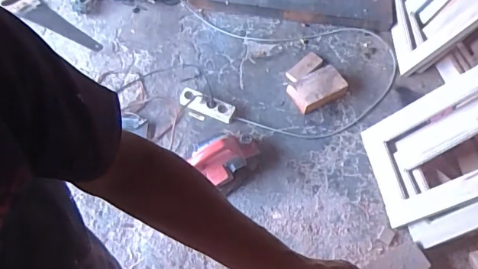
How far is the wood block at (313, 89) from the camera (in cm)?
163.7
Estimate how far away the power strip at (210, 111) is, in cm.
158.9
